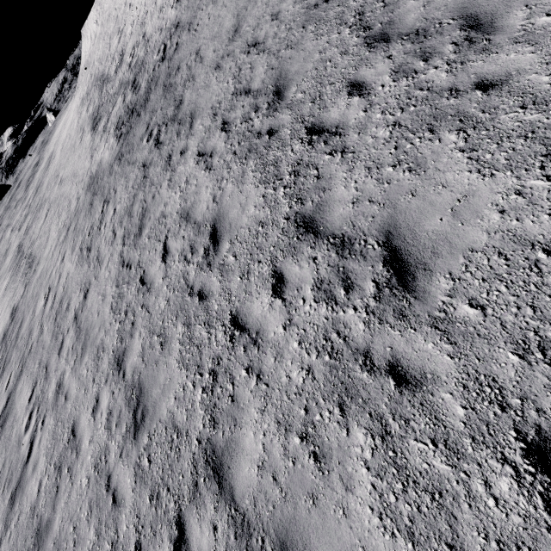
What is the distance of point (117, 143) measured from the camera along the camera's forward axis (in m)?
14.9

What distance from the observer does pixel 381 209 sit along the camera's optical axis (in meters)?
4.08

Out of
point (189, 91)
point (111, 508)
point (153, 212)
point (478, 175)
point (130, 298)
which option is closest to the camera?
point (478, 175)

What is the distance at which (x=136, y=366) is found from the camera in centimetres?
638

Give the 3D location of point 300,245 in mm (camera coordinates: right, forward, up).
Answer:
(424, 4758, 513)

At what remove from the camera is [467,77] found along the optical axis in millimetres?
4031

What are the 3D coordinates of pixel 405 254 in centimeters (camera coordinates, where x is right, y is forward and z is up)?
(172, 365, 28)

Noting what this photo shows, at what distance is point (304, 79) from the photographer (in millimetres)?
6477

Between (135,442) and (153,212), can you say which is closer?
(135,442)

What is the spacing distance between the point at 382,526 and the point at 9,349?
59.8 ft

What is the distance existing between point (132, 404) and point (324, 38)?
952 centimetres

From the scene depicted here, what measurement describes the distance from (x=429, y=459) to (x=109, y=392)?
685cm

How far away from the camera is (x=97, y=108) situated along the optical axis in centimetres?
2350

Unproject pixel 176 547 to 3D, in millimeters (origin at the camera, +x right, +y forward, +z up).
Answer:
(-1480, 4102, -4044)

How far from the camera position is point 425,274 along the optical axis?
3412 mm

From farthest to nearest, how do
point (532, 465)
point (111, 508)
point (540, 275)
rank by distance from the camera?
point (111, 508), point (540, 275), point (532, 465)

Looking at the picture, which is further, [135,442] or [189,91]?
[189,91]

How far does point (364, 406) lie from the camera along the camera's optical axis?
3.29 metres

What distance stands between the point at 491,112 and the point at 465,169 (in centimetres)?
87

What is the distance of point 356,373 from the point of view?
11.4ft

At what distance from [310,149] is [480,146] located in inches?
113

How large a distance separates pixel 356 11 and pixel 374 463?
28.5 feet

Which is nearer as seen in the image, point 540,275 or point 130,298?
point 540,275
